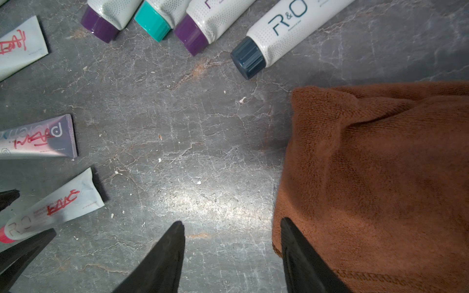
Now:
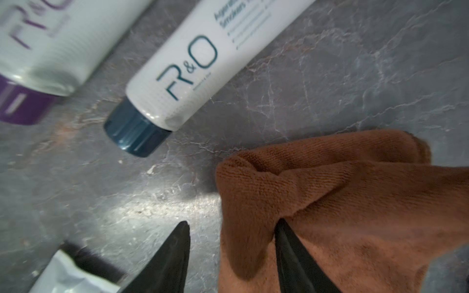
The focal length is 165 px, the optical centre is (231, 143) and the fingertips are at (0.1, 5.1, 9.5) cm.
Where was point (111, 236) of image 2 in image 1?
[207, 144]
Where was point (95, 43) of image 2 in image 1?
[233, 11]
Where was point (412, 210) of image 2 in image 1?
out of view
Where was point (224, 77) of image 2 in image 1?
[308, 26]
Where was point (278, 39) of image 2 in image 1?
[351, 8]
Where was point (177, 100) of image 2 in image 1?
[278, 35]
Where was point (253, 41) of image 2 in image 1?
[332, 2]
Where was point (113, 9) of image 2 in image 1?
out of view
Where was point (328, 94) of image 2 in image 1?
[395, 51]
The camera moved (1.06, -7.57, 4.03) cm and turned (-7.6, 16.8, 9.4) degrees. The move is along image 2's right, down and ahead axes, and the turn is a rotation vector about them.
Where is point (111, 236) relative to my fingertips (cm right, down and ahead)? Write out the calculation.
Match in image 1: (207, 144)
Lens distortion: small
Without the rotation = (207, 144) rotated by (7.6, -16.8, -9.4) degrees = (152, 130)
Shift in y = 130 - 236 = -106 px
Pixels from centre = 130 - 143 = -13 px
Depth = (focal length * move down - pixels from centre * move ahead) / shift = (165 * (-7.57) - (-13) * 4.03) / (-106) = (-1249.05 - (-52.39)) / (-106) = -1196.66 / (-106) = 11.3 cm
Right of the camera ~ -8.2 cm
Down from the camera ~ 6.0 cm
From the fingertips = (right, down, depth) - fingertips = (-8.2, 6.0, 11.3) - (0.1, 5.1, 9.5) = (-8.3, 0.9, 1.8) cm
Would closing now pinch that exact spot? no
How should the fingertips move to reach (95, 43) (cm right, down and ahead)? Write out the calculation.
Match in image 1: (233, 11)
Lens distortion: small, but non-square pixels can throw off triangulation
Depth ~ 8.1 cm
Right of the camera ~ -6.7 cm
Down from the camera ~ -4.6 cm
From the fingertips = (right, down, depth) - fingertips = (-6.7, -4.6, 8.1) - (0.1, 5.1, 9.5) = (-6.8, -9.7, -1.4) cm
Would closing now pinch that exact spot? no
